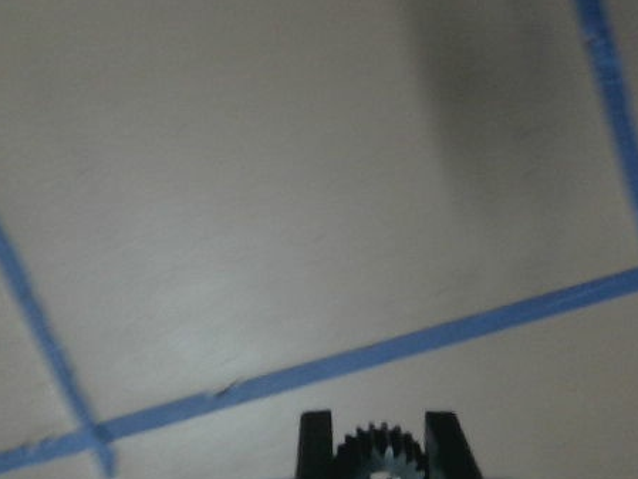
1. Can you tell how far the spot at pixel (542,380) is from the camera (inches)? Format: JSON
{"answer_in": 10.7}
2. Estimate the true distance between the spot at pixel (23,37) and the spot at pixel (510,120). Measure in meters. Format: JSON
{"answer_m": 0.184}
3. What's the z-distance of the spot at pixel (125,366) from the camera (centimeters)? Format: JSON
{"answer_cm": 28.1}
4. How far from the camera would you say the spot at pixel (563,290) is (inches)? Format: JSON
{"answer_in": 10.2}
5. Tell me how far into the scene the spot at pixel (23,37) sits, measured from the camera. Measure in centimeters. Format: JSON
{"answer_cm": 24.5}
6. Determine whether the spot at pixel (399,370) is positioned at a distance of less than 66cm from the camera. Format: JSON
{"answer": true}
